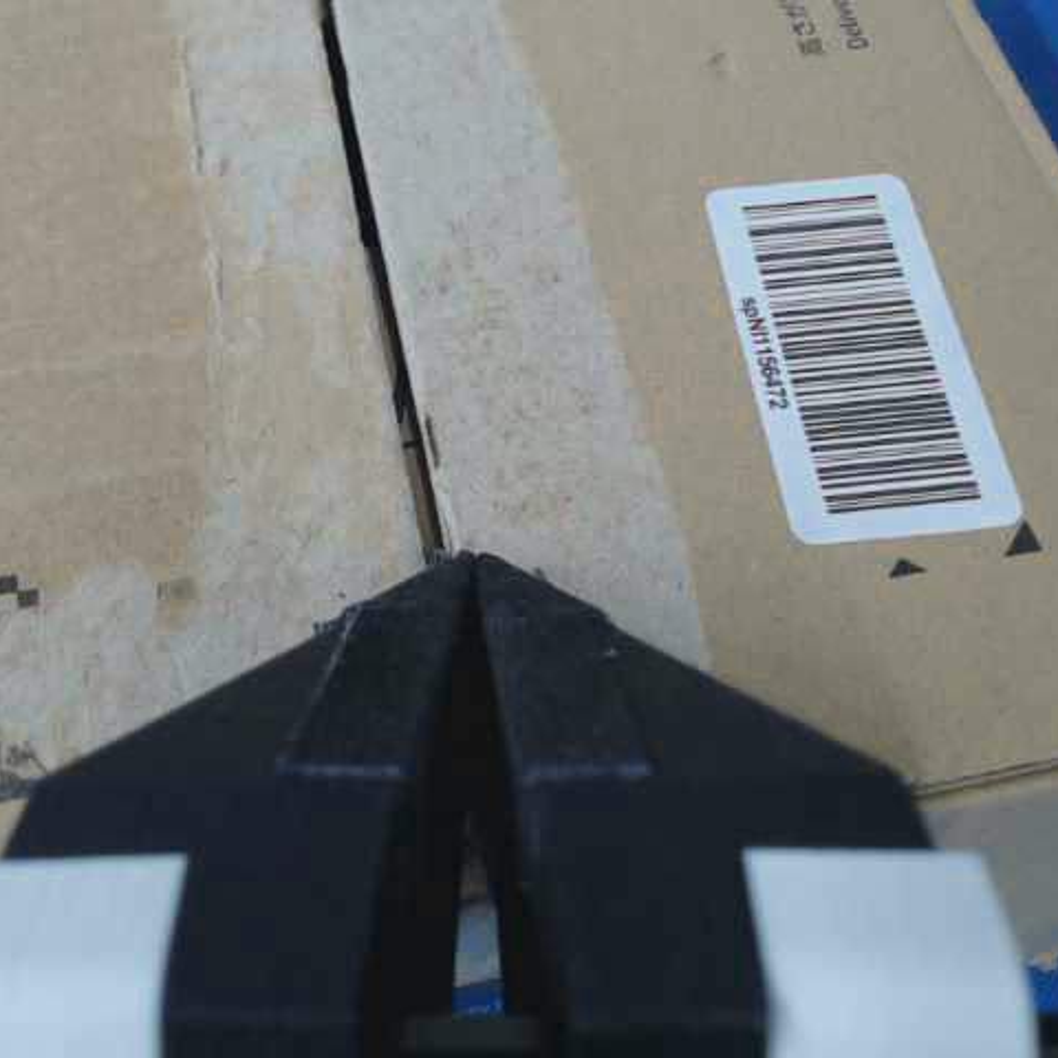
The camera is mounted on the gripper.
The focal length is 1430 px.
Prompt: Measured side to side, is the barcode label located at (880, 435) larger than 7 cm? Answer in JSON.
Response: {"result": false}

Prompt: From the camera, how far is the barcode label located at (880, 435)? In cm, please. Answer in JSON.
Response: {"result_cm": 18.0}

